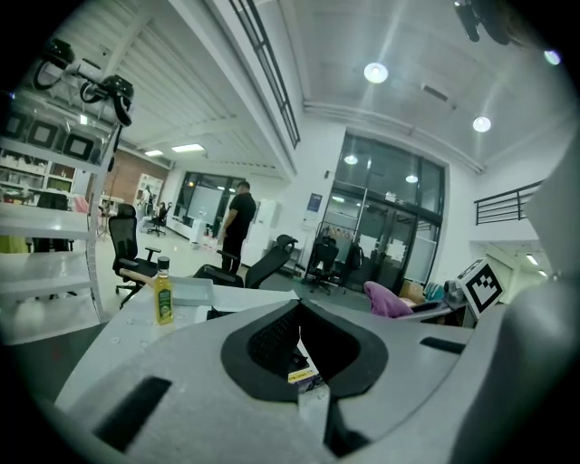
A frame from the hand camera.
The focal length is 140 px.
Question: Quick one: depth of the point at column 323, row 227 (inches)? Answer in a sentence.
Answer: Relative to the camera, the point at column 323, row 227 sits at a depth of 131.4 in.

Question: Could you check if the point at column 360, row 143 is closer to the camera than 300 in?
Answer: yes

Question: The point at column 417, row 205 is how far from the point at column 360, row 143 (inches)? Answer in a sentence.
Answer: Going straight from the point at column 360, row 143 to the point at column 417, row 205 covers 95.2 in.

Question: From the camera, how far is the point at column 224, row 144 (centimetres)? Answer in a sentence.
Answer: The range from the camera to the point at column 224, row 144 is 265.4 cm.

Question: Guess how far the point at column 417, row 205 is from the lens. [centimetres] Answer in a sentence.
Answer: The z-distance from the camera to the point at column 417, row 205 is 303.7 cm.

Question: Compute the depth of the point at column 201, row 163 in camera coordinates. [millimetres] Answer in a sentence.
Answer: From where the picture was taken, the point at column 201, row 163 is about 3959 mm away.

